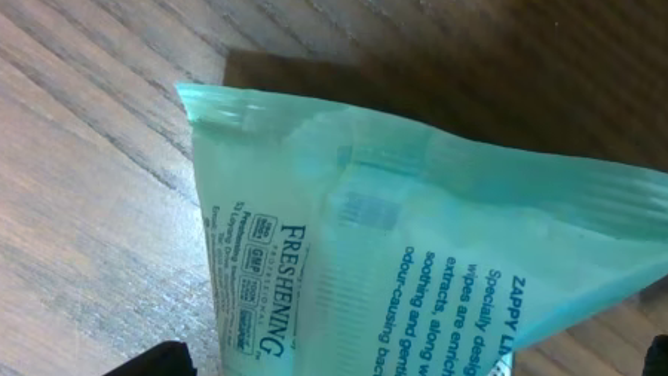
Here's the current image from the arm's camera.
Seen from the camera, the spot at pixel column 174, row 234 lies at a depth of 11 cm.
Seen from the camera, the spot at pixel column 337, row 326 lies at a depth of 7 cm.
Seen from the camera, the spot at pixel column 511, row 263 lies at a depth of 6 cm.
